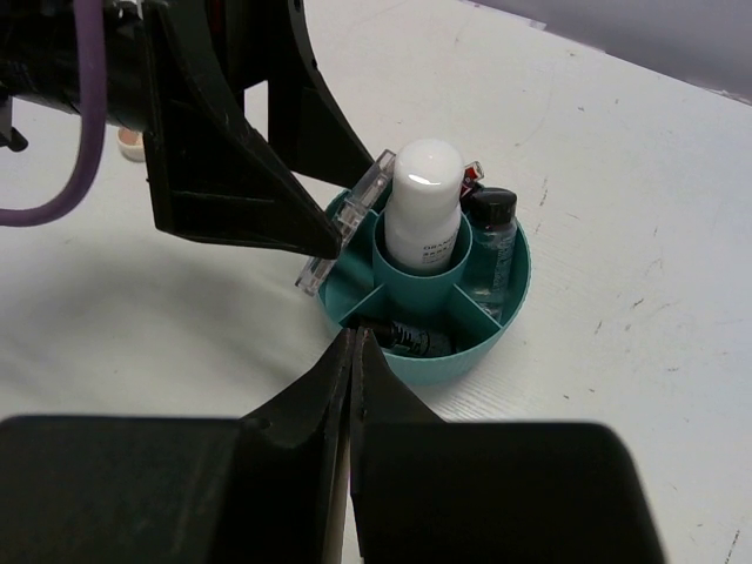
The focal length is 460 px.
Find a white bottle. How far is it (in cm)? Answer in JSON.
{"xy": [421, 214], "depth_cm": 24.0}
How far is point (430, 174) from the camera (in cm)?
22.4
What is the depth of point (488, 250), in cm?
31.2
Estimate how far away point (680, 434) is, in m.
0.349
